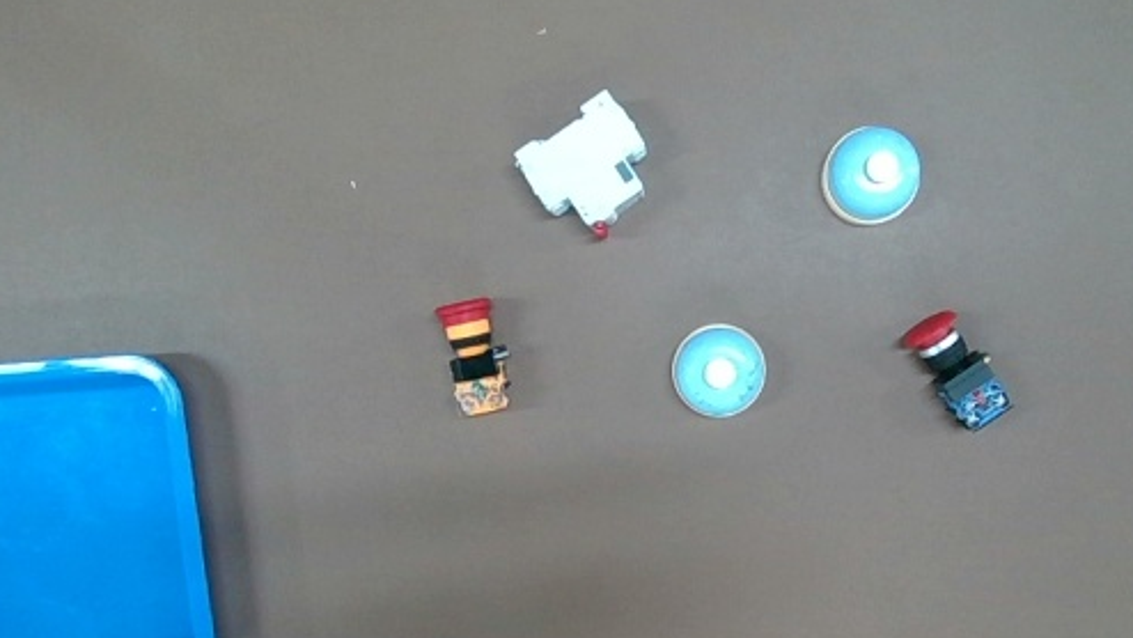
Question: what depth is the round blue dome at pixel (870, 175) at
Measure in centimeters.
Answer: It's roughly 57.2 centimeters from the lens.

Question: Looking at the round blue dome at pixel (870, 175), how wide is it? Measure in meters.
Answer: Roughly 0.062 meters.

